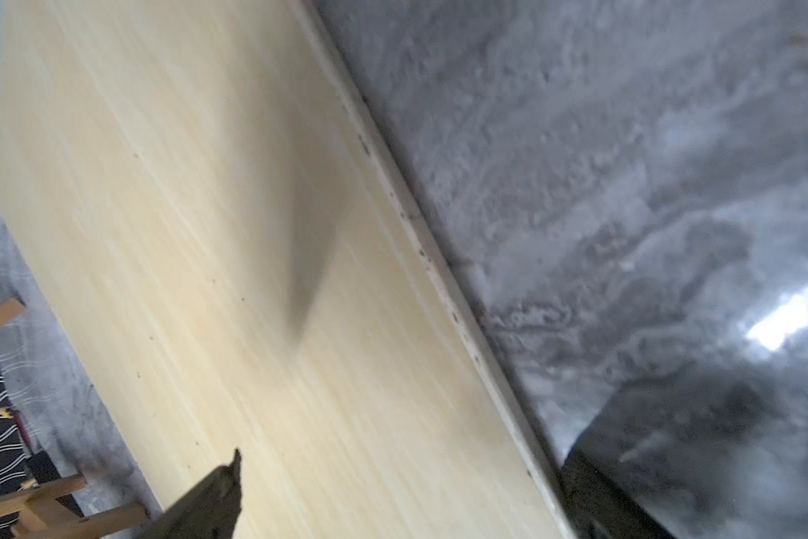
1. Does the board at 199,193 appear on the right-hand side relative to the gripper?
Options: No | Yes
No
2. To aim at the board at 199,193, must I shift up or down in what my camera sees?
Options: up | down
up
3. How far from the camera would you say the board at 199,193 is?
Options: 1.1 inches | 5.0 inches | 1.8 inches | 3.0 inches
5.0 inches
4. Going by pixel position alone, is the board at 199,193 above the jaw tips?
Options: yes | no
yes
